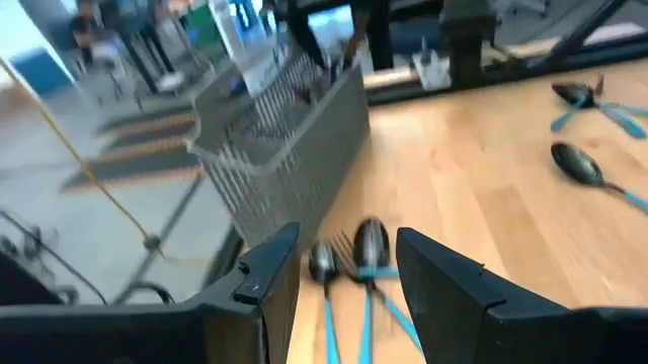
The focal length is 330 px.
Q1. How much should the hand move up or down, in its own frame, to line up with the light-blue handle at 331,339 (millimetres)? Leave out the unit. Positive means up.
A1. -182

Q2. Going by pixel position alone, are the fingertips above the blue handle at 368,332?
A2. yes

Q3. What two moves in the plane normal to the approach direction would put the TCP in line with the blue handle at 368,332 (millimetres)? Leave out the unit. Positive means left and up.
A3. (-27, -173)

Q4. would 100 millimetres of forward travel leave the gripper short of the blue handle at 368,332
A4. yes

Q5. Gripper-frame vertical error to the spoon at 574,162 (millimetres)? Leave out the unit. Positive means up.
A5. -48

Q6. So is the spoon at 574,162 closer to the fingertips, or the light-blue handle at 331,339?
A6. light-blue handle

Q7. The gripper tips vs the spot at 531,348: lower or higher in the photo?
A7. higher

